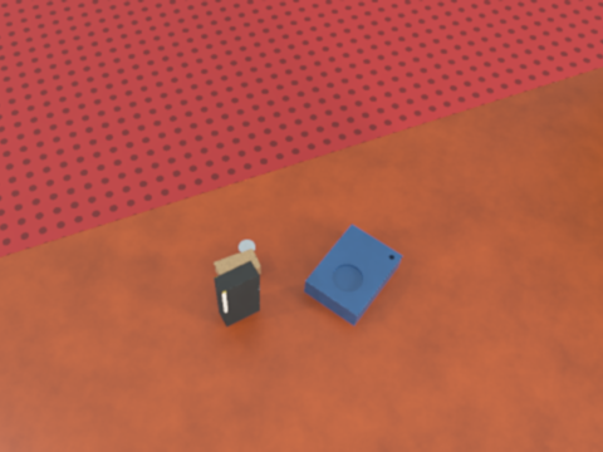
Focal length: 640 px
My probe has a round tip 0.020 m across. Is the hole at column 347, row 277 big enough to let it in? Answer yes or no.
yes
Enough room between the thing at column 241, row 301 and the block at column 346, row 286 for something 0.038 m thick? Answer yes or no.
yes
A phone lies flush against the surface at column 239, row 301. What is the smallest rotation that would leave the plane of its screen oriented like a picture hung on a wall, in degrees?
roughly 0 deg
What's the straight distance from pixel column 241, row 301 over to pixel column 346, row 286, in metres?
roughly 0.143 m
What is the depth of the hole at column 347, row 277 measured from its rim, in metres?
roughly 0.006 m
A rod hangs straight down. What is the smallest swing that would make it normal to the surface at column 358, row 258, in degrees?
roughly 0 deg
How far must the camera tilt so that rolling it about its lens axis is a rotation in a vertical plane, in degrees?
roughly 59 deg
